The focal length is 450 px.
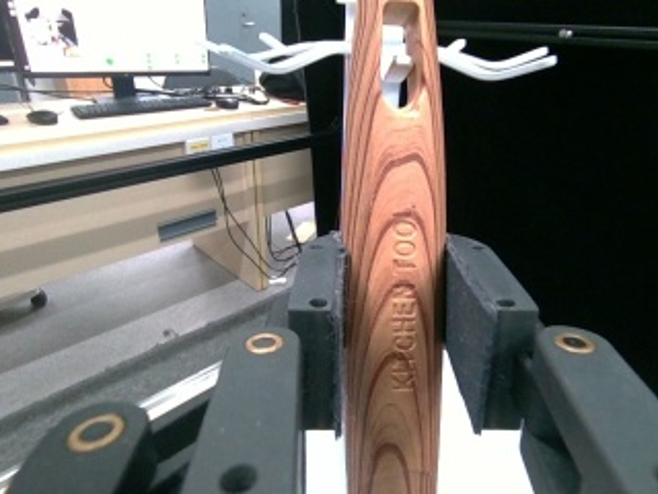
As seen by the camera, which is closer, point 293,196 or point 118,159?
point 118,159

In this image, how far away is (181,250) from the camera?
90.72 inches

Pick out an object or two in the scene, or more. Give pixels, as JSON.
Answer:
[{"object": "hook", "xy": [488, 66]}]

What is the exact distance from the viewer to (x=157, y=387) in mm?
1478

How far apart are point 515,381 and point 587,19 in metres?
1.191

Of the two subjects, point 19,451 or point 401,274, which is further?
point 19,451

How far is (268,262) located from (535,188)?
3.762 feet

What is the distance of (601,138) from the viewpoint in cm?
104.6

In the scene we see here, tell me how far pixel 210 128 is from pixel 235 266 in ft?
2.363

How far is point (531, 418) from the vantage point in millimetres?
72

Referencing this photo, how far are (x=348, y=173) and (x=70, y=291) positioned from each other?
2.178 m

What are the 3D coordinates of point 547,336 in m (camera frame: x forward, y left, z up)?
(0.070, -0.035, -0.014)

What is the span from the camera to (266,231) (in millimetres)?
1882

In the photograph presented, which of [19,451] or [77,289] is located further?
[77,289]

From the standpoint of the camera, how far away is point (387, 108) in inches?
3.74

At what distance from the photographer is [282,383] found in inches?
2.40

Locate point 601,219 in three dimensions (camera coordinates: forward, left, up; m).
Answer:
(1.108, -0.698, 0.071)

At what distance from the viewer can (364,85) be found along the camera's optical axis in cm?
9.6
